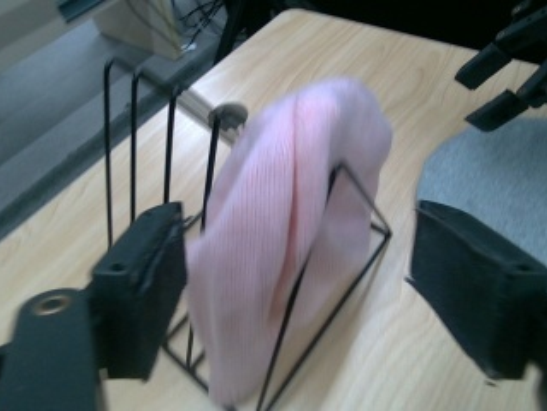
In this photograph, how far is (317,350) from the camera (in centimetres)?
27.6

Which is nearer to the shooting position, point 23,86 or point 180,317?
point 180,317

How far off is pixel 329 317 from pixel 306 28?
42.6 centimetres

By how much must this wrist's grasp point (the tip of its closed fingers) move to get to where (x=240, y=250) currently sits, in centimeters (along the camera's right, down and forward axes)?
(-1.7, 0.8, 1.7)

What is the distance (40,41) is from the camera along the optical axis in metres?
1.147

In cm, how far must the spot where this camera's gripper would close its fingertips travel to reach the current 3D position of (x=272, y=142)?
2.8

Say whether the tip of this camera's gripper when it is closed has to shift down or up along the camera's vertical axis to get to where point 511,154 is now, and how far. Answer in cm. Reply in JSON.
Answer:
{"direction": "up", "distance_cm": 5.5}

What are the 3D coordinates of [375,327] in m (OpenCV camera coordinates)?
(0.076, 0.092, 0.282)

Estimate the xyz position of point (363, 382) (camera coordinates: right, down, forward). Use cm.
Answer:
(6.3, 12.4, 26.1)

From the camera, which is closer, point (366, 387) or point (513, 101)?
point (366, 387)

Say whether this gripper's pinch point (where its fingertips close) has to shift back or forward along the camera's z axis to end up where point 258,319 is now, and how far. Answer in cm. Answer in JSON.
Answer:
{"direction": "forward", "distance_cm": 5.0}

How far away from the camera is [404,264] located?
12.21 inches

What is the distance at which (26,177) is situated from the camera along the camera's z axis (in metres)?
1.252

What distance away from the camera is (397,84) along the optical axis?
0.446m

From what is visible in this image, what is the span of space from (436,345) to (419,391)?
1.40 inches

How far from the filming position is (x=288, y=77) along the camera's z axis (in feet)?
1.561

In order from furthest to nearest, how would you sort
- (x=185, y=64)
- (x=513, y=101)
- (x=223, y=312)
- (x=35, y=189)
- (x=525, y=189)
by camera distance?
(x=185, y=64), (x=35, y=189), (x=525, y=189), (x=513, y=101), (x=223, y=312)

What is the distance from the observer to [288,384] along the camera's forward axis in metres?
0.264

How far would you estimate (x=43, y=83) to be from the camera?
158.5cm

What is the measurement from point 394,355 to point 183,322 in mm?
162

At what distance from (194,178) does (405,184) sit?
0.698 ft

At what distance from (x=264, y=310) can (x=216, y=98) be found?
0.361m

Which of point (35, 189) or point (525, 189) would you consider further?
point (35, 189)

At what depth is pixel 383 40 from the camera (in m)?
0.503

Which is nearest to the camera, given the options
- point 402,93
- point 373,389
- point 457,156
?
point 373,389

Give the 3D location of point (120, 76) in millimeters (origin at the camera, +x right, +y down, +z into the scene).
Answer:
(-657, -554, 1562)

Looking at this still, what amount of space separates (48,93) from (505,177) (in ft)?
5.670
